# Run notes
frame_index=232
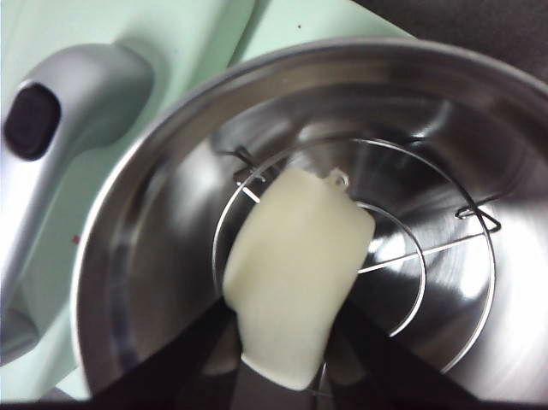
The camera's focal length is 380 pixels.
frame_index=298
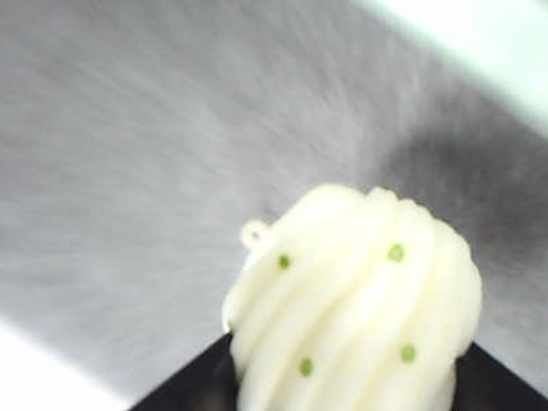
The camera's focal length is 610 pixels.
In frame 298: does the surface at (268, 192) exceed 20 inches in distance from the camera No.
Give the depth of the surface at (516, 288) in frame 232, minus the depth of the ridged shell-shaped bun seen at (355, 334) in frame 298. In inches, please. 2.2
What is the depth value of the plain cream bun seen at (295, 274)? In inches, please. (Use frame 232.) 4.1
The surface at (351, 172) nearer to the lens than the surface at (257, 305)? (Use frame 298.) No.
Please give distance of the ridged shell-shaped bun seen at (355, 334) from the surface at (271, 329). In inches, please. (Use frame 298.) 0.6
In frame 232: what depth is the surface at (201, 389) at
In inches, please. 3.1
